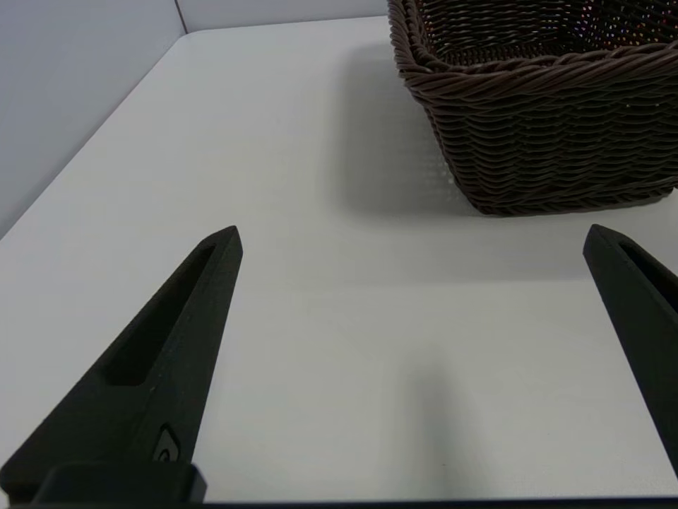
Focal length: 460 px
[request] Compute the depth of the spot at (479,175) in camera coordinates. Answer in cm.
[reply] about 24.8 cm
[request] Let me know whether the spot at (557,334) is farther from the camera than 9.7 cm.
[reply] yep
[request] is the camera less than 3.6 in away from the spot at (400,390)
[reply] nope
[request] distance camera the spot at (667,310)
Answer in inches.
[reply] about 3.2 in
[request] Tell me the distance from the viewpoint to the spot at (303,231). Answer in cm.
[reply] about 29.0 cm
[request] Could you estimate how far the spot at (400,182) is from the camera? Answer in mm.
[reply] about 315 mm
